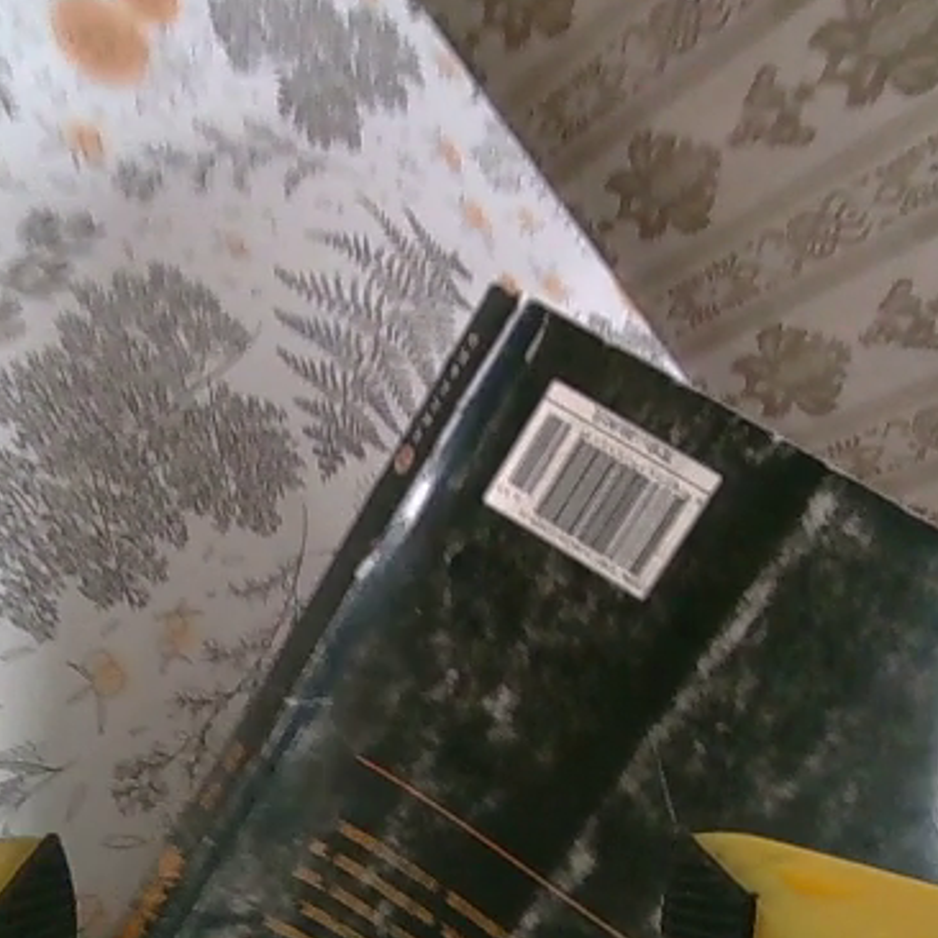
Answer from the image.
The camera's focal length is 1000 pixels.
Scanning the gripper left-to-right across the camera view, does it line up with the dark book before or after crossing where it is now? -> after
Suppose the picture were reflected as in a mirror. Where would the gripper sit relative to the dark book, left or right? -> right
